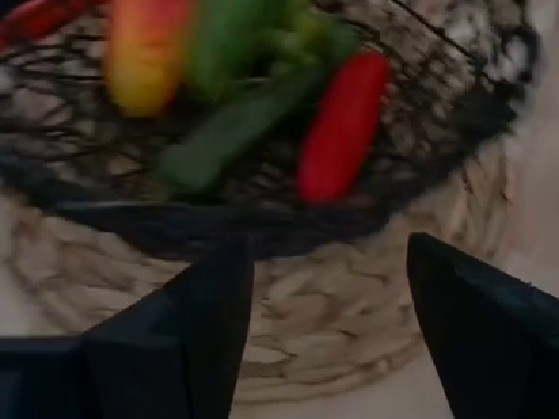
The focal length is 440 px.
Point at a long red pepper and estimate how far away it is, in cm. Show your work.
Location: (342, 129)
Edge pixels: (316, 116), (371, 139)
Span in pixels = √((371 - 316)² + (139 - 116)²) = 60 px
Physical span ≈ 3.9 cm
Distance = focal length · physical span / span in pixels = 440 · 3.9 / 60 = 28.6 cm
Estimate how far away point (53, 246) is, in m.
0.253
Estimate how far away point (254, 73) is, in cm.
29.7
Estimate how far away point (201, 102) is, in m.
0.277
